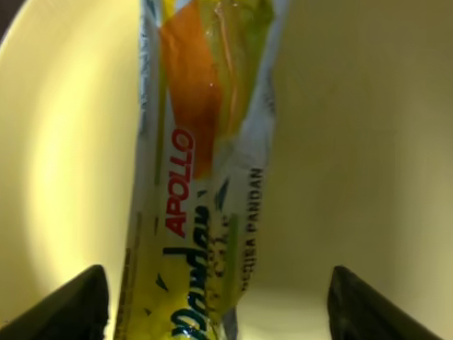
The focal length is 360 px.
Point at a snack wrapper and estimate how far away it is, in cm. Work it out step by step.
Location: (213, 12)
Endpoints: (135, 164), (265, 173)
Size in the image = √((265 - 135)² + (173 - 164)²) = 130 px
Actual size ≈ 3.6 cm
Distance = focal length · actual size / size in the image = 360 · 3.6 / 130 = 10.0 cm
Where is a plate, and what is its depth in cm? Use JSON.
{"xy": [415, 191], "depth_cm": 11.3}
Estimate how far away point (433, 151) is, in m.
0.11
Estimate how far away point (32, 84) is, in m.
0.11
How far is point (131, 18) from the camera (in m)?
0.11
